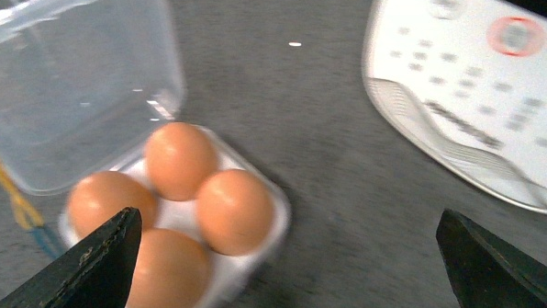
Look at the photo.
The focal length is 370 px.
### State the distance between the gripper fingertips and the egg at pixel column 233, row 199.
83 mm.

